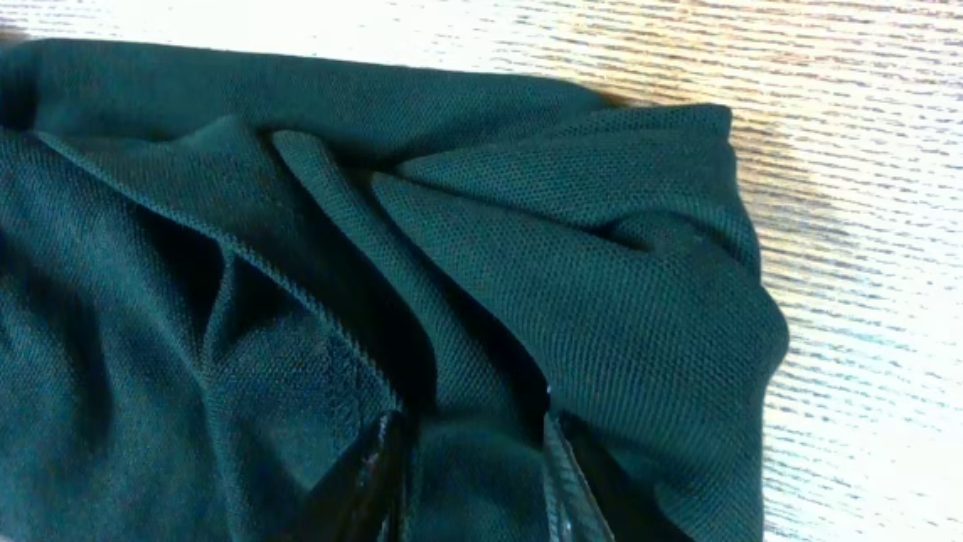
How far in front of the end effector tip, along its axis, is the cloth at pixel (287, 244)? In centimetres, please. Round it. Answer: approximately 2 centimeters
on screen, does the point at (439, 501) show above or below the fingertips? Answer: below
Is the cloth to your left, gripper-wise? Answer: yes
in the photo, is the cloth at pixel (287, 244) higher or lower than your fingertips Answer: higher
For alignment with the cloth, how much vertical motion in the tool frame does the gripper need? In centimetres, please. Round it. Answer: 3 centimeters up
